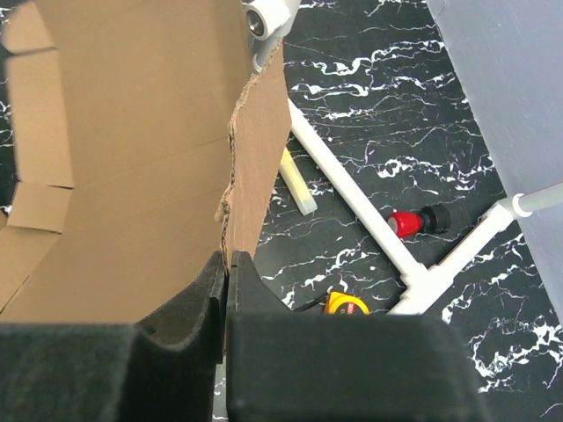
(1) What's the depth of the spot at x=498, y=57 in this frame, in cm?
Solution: 58.5 cm.
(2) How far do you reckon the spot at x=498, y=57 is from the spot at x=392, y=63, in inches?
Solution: 5.8 in.
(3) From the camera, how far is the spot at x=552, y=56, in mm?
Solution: 521 mm.
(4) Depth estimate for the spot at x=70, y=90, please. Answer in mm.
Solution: 427 mm.
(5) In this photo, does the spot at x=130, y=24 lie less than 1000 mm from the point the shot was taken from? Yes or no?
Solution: Yes.
